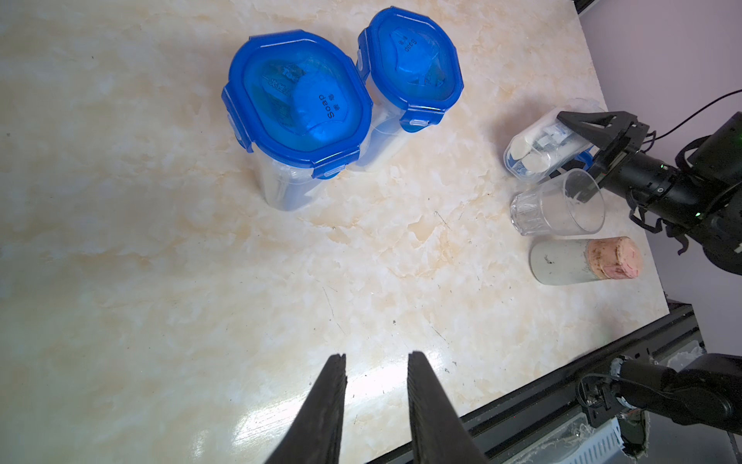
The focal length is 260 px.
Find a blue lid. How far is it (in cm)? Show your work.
Position in the image: (295, 95)
Opposite edges: (275, 159), (322, 38)
Span in pixels = √((322 − 275)² + (159 − 38)²) = 130 px
Real span ≈ 8.3 cm
Distance = focal length × real span / span in pixels = 260 × 8.3 / 130 = 16.6 cm
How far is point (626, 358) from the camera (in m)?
0.418
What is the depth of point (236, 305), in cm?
24.7
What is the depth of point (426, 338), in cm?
31.6
